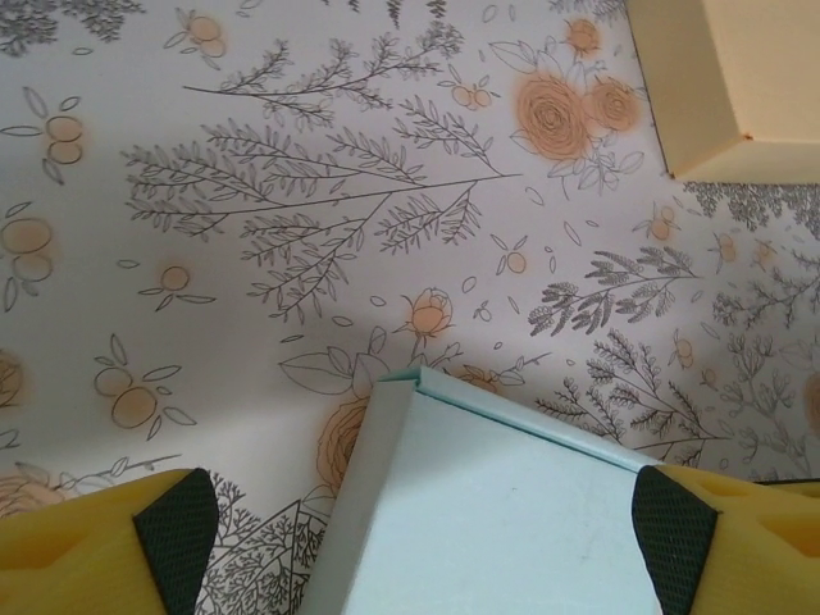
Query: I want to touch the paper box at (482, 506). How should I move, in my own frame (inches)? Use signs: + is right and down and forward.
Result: [0.7, 1.7, 1.4]
